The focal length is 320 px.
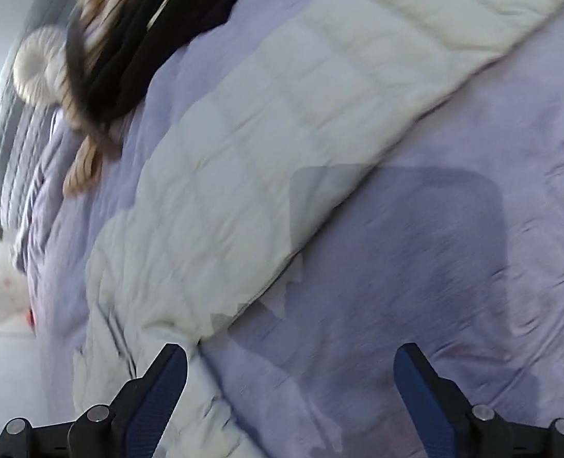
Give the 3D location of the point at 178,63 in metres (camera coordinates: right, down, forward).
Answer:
(-0.116, -0.189, 0.311)

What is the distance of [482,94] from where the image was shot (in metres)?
0.10

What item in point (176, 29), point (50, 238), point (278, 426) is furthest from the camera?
point (50, 238)

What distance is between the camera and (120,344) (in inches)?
9.77

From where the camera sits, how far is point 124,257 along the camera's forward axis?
0.873 feet

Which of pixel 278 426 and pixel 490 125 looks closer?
pixel 490 125

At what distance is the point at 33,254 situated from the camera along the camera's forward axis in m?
1.14

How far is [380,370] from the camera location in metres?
0.12

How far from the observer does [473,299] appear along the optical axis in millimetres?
96

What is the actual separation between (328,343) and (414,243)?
0.06 meters

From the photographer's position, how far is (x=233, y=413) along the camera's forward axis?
0.525ft

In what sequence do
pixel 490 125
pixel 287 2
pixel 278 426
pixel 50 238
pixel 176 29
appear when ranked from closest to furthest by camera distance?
pixel 490 125 → pixel 278 426 → pixel 287 2 → pixel 176 29 → pixel 50 238

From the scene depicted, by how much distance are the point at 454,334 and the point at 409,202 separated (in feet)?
0.18

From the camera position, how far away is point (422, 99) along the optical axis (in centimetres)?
12.0

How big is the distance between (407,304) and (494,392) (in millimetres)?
49

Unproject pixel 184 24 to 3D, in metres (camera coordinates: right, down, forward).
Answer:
(-0.113, -0.239, 0.300)

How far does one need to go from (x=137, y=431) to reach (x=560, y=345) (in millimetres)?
128

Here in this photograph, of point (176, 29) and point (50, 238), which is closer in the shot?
point (176, 29)

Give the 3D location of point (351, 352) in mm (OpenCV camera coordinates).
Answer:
(29, 52, 124)

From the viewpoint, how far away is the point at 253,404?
0.495 feet

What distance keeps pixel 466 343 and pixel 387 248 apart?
49mm

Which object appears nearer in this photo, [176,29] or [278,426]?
[278,426]

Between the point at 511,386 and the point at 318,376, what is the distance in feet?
0.27
